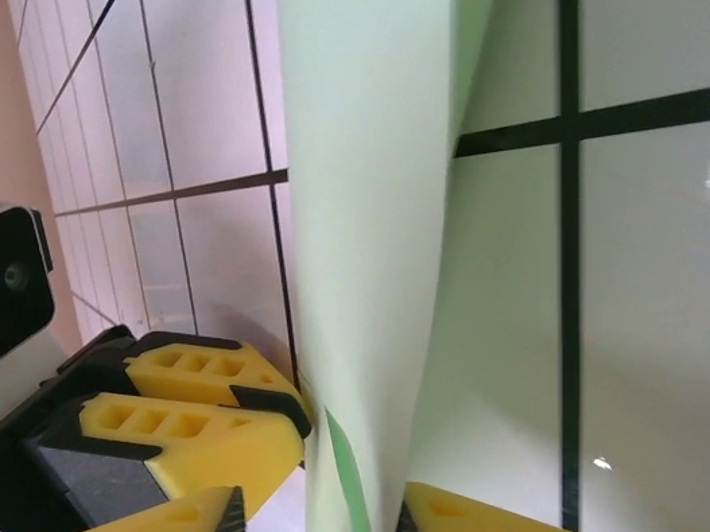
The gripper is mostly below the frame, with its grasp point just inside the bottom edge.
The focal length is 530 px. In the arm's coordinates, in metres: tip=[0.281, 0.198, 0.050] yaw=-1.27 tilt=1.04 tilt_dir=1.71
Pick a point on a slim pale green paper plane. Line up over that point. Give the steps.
Slim pale green paper plane: pixel (379, 59)
Spot straight below the gripper: (480, 443)
Error right in the image ≈ -0.016 m
Error up in the image ≈ 0.075 m
Image right, in the arm's axes = (cos(yaw), sin(yaw)) = (cos(-1.27), sin(-1.27)) = (0.296, -0.955)
Image up, in the arm's axes = (-sin(yaw), cos(yaw)) = (0.955, 0.296)
Move = error right × image right + error up × image up = -0.016 × (0.296, -0.955) + 0.075 × (0.955, 0.296) = (0.067, 0.037) m
New position = tip + move = (0.281, 0.198) + (0.067, 0.037) = (0.348, 0.235) m
Length of the move = √(0.067² + 0.037²) = 0.077 m
Lined up before the move (within 0.02 m)? 0.077 ≥ 0.02, so no
